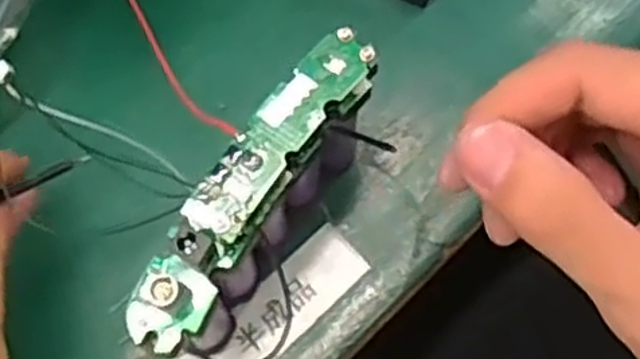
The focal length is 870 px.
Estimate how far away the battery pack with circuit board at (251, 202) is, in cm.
31.0
